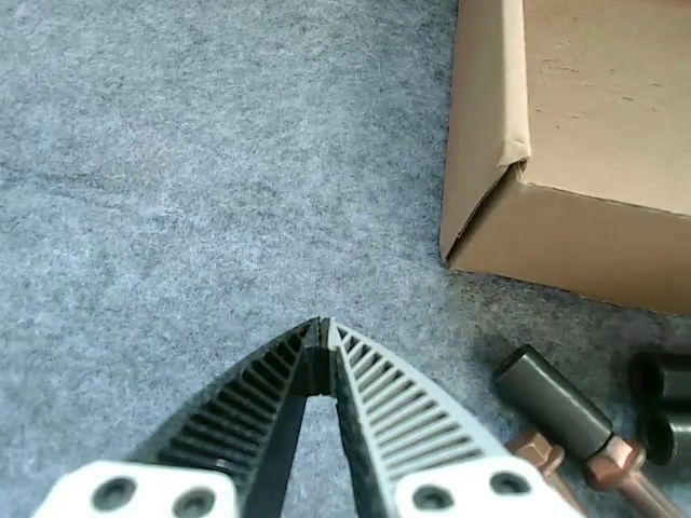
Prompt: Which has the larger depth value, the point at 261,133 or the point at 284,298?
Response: point at 261,133

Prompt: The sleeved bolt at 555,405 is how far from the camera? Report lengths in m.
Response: 0.149

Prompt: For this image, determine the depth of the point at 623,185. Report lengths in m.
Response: 0.198

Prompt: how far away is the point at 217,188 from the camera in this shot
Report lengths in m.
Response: 0.186

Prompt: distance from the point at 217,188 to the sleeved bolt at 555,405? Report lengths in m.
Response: 0.139

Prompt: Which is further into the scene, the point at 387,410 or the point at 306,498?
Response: point at 306,498

